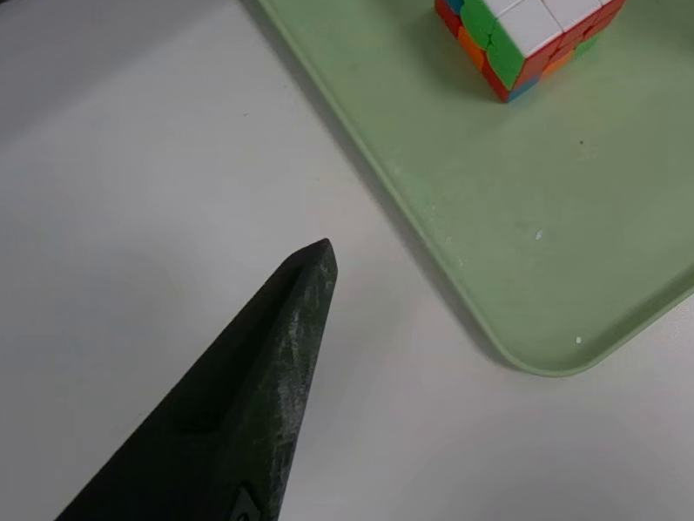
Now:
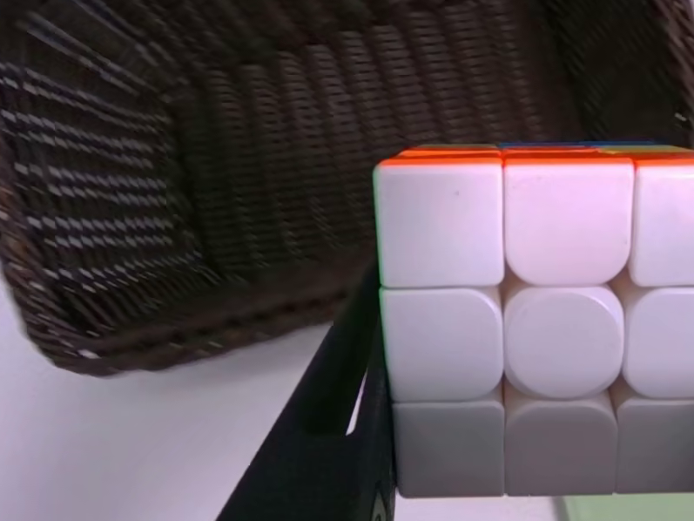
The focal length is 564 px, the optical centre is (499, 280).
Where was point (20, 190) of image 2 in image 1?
out of view
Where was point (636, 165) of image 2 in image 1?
out of view
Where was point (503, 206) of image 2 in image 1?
out of view
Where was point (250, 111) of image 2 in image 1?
out of view
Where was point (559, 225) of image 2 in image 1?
out of view
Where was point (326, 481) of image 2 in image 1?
on the gripper
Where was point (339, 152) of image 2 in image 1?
out of view
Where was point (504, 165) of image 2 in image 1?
out of view
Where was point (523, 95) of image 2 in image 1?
out of view
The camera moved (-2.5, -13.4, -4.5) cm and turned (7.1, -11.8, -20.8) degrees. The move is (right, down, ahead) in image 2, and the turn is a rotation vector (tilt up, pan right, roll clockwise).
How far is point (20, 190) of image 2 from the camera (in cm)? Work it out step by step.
In image 1: out of view, so can't triangulate
Depth ≈ 22.8 cm
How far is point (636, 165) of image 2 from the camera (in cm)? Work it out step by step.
In image 1: out of view, so can't triangulate
Depth ≈ 9.0 cm
